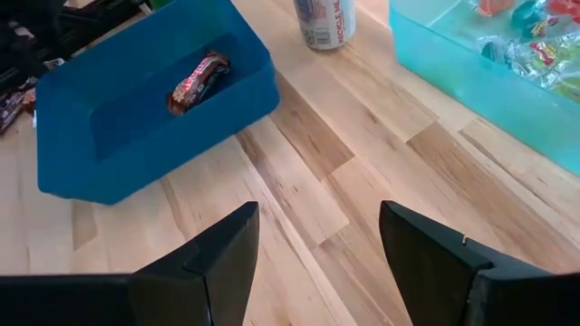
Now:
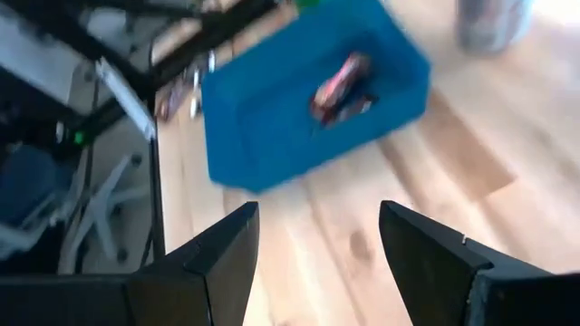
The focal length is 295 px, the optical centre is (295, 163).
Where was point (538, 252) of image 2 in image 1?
[372, 215]
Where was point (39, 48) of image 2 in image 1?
out of view
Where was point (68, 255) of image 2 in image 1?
out of view
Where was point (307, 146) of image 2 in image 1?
[156, 141]
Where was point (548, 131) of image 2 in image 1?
[374, 112]
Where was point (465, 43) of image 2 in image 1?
[308, 43]
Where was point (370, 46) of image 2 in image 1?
[229, 47]
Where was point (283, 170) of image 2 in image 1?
[135, 172]
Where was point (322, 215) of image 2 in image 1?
[183, 215]
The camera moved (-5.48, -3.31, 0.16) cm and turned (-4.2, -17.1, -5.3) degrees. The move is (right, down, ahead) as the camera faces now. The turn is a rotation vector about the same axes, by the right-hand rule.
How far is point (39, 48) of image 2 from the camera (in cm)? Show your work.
Match in image 1: out of view, so can't triangulate
Estimated depth ≈ 260.9 cm
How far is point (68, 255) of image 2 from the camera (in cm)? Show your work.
Match in image 1: out of view, so can't triangulate
Estimated depth ≈ 160.4 cm
